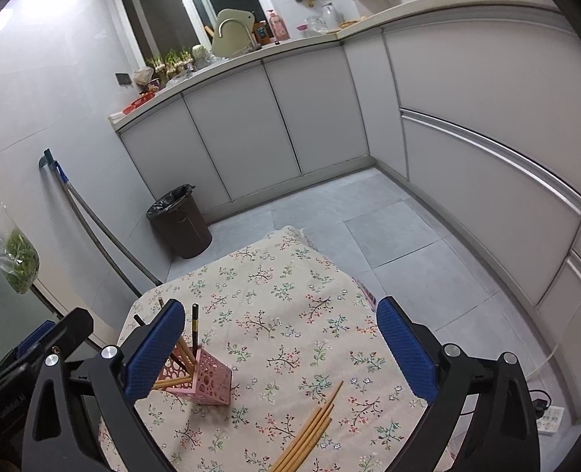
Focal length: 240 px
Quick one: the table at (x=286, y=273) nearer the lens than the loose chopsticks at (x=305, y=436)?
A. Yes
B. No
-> B.
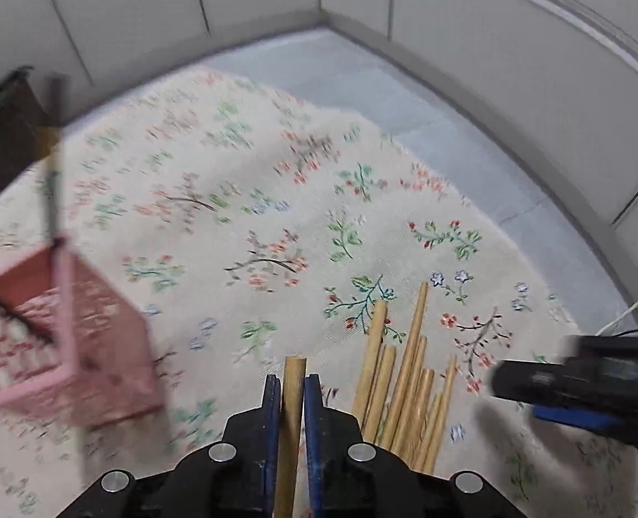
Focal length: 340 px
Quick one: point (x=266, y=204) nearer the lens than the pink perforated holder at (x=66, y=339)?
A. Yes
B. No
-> B.
